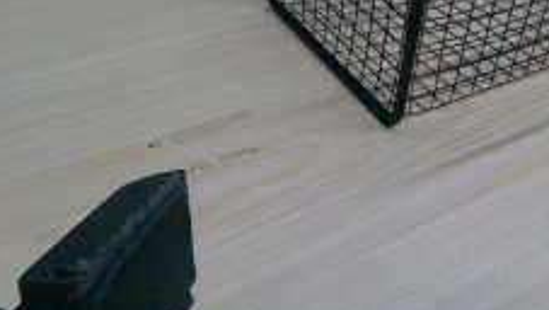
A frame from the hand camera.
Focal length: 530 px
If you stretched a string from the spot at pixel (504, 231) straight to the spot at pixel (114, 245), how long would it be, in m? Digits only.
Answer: 0.179
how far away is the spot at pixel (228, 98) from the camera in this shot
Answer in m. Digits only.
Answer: 0.283
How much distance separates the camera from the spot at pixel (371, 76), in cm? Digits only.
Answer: 28.8
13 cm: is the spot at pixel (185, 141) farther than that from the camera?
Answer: yes
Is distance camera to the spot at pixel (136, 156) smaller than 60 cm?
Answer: yes
